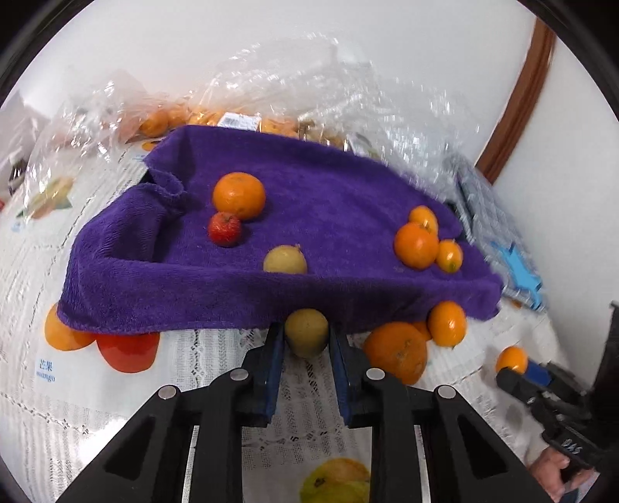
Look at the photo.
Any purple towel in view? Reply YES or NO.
YES
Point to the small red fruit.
(225, 229)
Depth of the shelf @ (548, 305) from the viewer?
Not in the image
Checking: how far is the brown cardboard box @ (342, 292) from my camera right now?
Not in this picture
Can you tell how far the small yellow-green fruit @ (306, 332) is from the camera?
4.4 inches
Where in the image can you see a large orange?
(239, 195)
